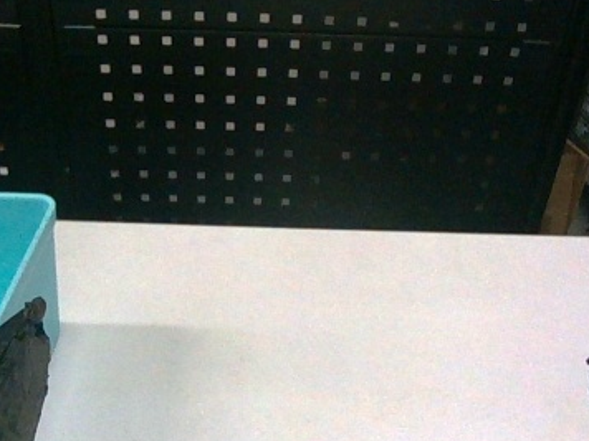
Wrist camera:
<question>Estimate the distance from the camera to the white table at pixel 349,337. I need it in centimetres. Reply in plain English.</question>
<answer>The camera is separated from the white table at pixel 349,337 by 45.4 centimetres.</answer>
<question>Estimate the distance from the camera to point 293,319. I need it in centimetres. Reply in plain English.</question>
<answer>The camera is separated from point 293,319 by 46.4 centimetres.</answer>
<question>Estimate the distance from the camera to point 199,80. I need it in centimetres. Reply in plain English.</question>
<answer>The camera is separated from point 199,80 by 78.2 centimetres.</answer>
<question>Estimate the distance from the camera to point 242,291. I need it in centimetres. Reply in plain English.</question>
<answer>The camera is separated from point 242,291 by 48.5 centimetres.</answer>
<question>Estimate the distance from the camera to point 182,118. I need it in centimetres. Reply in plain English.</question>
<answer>The camera is separated from point 182,118 by 81.0 centimetres.</answer>
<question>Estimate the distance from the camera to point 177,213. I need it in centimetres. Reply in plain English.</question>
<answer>The camera is separated from point 177,213 by 88.2 centimetres.</answer>
